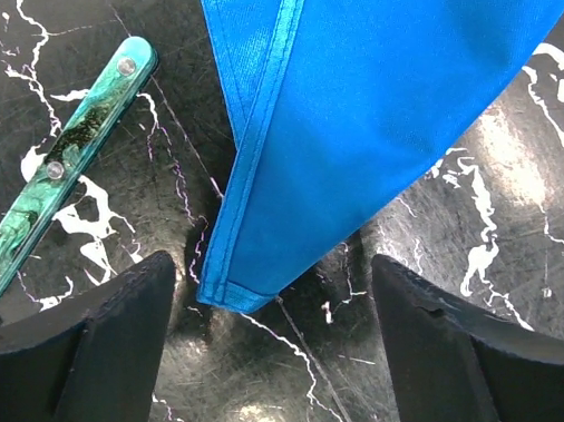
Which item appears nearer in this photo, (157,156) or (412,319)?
(412,319)

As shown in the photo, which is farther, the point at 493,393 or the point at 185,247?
the point at 185,247

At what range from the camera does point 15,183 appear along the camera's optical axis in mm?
166

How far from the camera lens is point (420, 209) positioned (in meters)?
0.167

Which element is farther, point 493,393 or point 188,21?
point 188,21

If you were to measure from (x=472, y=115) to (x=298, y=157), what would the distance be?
6.7 centimetres

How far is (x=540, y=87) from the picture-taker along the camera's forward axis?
0.164 meters

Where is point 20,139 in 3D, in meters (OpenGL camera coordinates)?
(-0.100, 0.027, -0.164)

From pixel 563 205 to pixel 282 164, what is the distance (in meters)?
0.110

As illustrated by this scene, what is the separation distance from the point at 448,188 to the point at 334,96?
0.056 metres

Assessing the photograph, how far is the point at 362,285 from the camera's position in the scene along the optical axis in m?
0.169

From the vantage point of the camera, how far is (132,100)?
16.3cm

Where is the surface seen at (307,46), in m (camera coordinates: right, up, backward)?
(0.009, 0.060, -0.157)

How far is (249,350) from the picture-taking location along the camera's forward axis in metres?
0.170

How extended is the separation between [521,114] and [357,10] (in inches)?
2.90

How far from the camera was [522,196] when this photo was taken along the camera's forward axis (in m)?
0.167

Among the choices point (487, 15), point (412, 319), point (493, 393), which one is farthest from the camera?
point (487, 15)

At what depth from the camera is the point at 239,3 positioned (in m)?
0.157

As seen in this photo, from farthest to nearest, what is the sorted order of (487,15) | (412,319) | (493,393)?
1. (487,15)
2. (412,319)
3. (493,393)

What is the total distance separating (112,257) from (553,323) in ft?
0.574

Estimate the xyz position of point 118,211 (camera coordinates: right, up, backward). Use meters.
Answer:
(-0.063, 0.000, -0.166)

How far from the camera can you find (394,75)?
15.9 cm

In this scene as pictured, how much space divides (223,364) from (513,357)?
12.6 cm
